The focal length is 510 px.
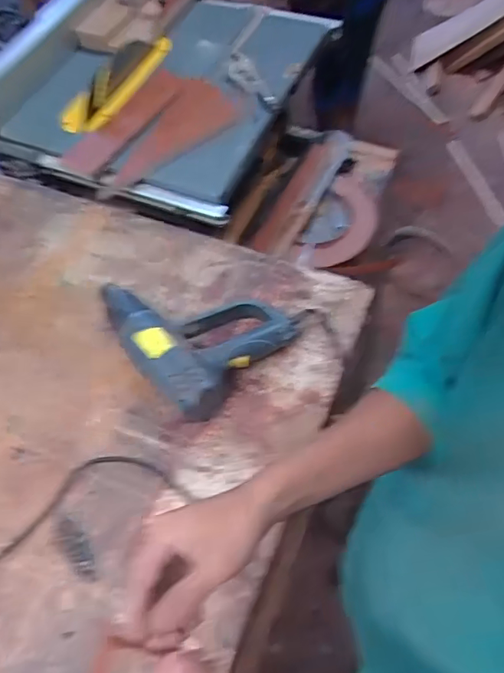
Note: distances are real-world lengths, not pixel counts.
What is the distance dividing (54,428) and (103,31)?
0.849m

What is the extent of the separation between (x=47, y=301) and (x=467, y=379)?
2.176 ft

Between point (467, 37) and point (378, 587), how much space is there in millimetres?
2203

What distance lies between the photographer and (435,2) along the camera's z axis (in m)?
2.280

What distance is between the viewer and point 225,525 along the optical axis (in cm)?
38.1

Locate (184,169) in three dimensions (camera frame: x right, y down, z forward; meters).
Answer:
(-0.120, -0.295, 0.903)

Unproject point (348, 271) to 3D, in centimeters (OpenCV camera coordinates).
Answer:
(22.1, -14.8, 116.9)

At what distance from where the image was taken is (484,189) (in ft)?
6.158

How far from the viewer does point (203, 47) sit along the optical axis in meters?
1.083

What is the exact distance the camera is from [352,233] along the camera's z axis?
117.6cm

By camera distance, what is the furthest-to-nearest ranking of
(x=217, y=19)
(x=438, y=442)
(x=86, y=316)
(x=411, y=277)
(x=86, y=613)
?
1. (x=411, y=277)
2. (x=217, y=19)
3. (x=86, y=316)
4. (x=86, y=613)
5. (x=438, y=442)

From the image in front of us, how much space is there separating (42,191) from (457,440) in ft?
2.744

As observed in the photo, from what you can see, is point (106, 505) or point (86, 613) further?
point (106, 505)

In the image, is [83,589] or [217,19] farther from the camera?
[217,19]

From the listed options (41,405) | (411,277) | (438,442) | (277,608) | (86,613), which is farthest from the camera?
(411,277)

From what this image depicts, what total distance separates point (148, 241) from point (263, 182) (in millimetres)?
422

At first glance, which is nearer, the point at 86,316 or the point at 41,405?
the point at 41,405

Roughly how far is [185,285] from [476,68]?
184.2 centimetres

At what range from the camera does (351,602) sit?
640mm

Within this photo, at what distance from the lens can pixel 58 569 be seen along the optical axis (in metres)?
0.613

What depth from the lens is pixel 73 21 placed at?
3.488ft

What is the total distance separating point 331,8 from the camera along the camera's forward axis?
4.277ft

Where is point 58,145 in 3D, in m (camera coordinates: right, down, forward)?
(-0.478, -0.472, 1.266)
